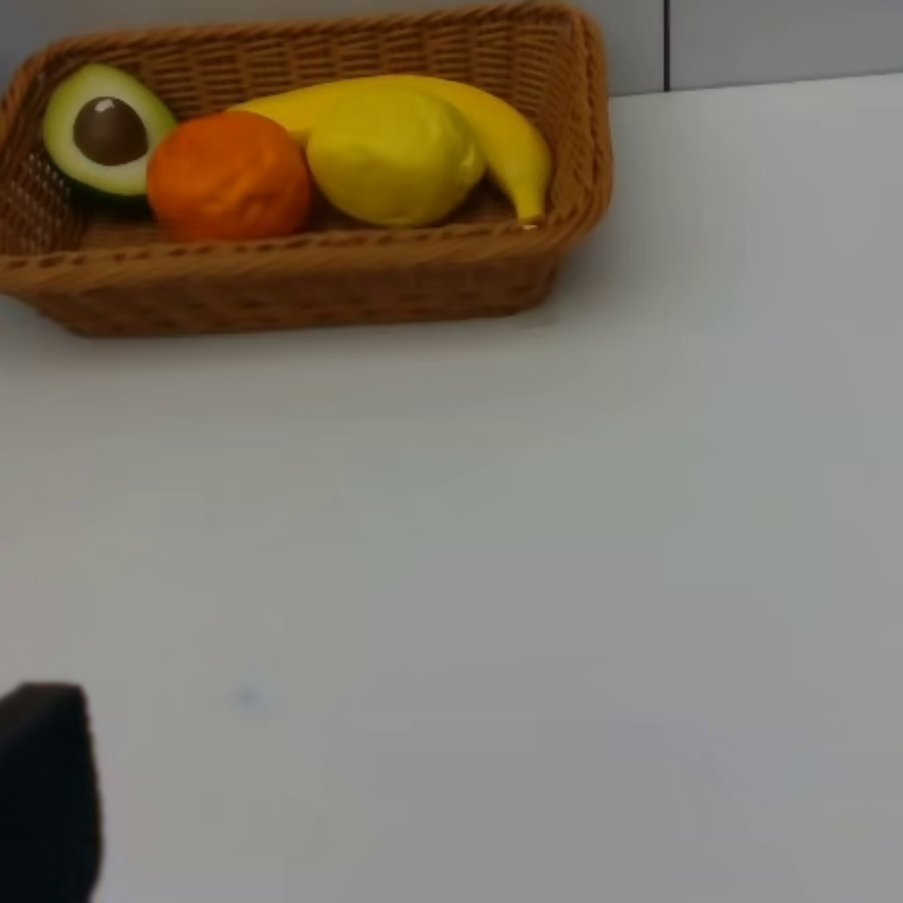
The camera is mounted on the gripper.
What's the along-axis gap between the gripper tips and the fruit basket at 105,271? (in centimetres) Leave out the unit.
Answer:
38.8
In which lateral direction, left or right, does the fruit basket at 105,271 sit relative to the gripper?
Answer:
left
